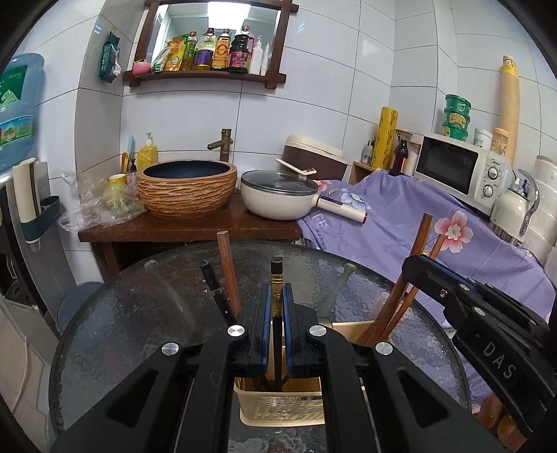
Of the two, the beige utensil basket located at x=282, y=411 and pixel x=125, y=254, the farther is pixel x=125, y=254.
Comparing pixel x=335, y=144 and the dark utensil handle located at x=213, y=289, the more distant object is pixel x=335, y=144.
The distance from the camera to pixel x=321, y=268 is 0.541 m.
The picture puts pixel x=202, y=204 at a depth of 0.648 m.
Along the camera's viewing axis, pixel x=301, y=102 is 0.939 m out.
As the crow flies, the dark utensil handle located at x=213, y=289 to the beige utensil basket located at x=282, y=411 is 0.140 m.
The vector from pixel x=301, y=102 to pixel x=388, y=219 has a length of 0.712 m.
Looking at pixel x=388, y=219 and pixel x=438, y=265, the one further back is pixel x=388, y=219.
